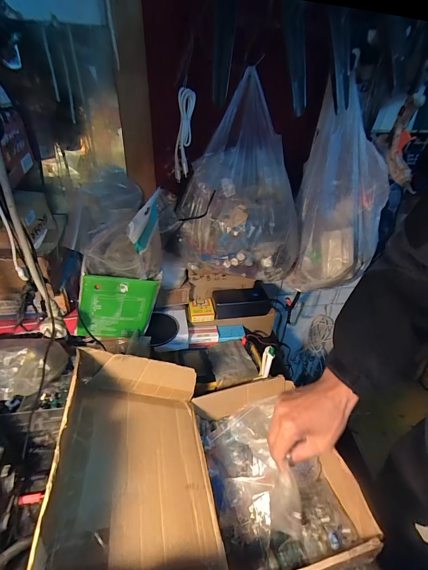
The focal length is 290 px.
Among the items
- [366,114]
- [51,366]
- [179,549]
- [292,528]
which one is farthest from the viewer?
[366,114]

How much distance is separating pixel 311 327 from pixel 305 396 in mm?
585

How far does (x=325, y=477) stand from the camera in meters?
0.450

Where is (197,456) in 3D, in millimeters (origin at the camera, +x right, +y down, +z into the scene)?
(-24, 249, 414)

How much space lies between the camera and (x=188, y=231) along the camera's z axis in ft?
1.811

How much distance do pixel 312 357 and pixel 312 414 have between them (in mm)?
699

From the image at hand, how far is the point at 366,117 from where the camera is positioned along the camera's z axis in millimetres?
527

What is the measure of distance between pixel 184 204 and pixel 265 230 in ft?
0.565

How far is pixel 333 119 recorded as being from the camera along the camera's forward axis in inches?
20.09

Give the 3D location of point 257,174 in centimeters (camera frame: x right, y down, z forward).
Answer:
(7.5, -18.9, 49.1)

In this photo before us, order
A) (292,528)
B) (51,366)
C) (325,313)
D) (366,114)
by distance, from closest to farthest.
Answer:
(292,528)
(51,366)
(366,114)
(325,313)

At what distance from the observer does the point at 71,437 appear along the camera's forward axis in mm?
352

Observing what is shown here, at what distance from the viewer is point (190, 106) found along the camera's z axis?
1.581 feet

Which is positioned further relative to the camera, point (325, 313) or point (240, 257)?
point (325, 313)

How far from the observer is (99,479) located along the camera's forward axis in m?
0.331

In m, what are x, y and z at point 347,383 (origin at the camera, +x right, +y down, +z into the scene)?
(0.183, 0.136, 0.393)

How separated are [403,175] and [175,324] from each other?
52.3cm

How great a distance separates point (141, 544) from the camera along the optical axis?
0.993 ft

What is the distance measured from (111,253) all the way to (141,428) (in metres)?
0.273

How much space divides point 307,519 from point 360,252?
1.486ft

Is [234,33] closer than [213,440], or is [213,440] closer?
[234,33]

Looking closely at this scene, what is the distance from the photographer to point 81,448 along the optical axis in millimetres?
346
